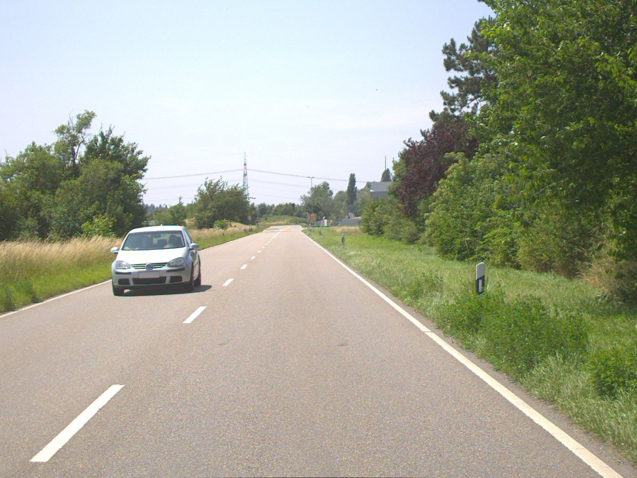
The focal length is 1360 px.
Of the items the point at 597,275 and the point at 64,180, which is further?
the point at 64,180

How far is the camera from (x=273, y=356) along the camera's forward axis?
15.6 metres

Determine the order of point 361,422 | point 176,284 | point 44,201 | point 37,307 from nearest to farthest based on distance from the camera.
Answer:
1. point 361,422
2. point 37,307
3. point 176,284
4. point 44,201

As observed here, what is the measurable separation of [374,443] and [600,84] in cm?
1300

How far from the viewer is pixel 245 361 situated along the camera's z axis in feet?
49.0

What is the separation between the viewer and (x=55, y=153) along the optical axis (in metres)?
68.5

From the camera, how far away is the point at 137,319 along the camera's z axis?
2175 centimetres

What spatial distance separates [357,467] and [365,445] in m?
0.82

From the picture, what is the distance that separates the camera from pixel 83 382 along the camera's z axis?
42.8 ft

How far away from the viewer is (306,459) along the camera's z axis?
885 centimetres

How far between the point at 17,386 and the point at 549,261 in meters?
30.5

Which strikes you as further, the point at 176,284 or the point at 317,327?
the point at 176,284

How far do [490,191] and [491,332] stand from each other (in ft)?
125

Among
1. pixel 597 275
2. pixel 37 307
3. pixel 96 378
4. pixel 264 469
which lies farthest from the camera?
pixel 597 275

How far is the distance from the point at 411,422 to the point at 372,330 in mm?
8734

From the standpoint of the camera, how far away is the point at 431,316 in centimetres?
2189

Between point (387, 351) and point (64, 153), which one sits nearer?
point (387, 351)

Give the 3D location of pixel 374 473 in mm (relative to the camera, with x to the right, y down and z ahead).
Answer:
(339, 1417, 8317)

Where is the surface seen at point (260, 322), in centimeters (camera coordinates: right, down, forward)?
(-87, 125, 2062)

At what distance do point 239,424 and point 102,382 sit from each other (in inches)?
115

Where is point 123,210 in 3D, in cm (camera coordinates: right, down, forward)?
(-911, -133, 6360)

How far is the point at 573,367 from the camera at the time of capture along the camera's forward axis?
40.4 ft

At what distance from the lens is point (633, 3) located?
20450 millimetres
